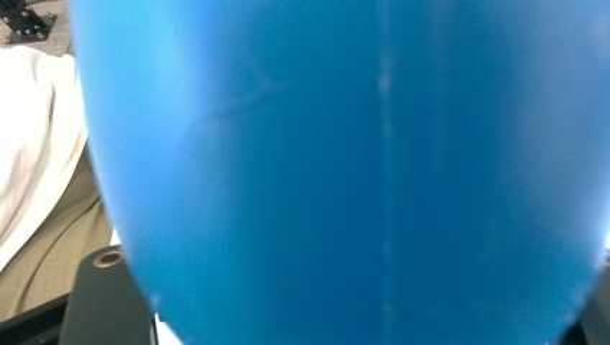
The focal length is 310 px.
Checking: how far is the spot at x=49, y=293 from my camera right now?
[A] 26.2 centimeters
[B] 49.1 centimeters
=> A
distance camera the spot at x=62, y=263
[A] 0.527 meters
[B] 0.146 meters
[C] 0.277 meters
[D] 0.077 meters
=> C
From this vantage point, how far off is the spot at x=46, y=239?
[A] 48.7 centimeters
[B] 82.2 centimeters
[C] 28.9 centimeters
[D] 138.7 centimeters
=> C
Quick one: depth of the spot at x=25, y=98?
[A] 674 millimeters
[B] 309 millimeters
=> B
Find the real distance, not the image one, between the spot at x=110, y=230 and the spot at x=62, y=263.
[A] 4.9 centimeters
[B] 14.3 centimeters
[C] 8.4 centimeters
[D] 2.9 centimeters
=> A
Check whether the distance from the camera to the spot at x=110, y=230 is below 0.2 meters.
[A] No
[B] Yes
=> A
